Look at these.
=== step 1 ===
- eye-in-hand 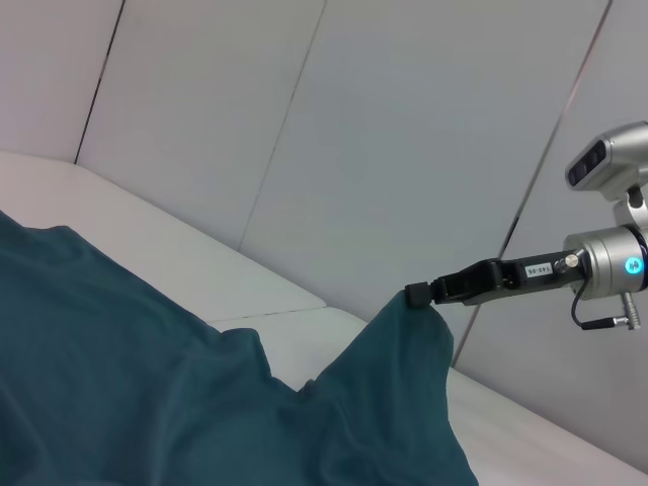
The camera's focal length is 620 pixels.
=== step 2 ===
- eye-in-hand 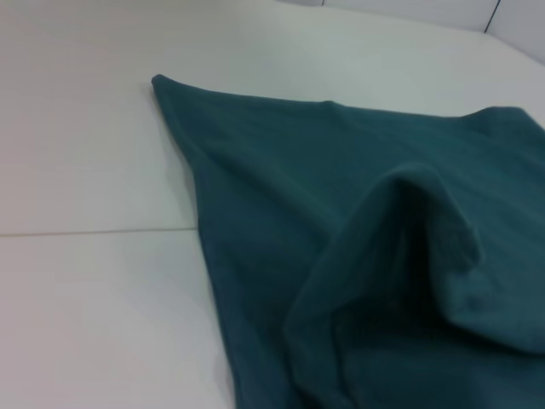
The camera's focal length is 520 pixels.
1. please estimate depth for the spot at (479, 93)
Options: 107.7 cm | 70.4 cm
70.4 cm
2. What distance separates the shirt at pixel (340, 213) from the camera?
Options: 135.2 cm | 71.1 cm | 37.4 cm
37.4 cm
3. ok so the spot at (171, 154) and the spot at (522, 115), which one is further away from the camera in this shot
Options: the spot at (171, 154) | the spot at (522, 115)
the spot at (522, 115)
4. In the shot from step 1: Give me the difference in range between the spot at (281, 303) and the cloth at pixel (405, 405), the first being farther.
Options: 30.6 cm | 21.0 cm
30.6 cm
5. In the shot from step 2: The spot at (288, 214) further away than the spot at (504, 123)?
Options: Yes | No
No
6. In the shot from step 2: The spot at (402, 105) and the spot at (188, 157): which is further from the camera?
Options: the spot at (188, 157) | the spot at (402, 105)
the spot at (402, 105)
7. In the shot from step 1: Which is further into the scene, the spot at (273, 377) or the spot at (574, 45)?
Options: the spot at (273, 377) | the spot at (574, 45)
the spot at (574, 45)
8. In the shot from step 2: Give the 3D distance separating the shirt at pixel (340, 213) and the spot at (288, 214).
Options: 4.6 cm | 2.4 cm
4.6 cm
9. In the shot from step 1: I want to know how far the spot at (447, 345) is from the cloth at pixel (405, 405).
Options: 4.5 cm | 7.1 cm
7.1 cm
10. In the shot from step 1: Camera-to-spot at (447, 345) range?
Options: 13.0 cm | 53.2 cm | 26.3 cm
53.2 cm
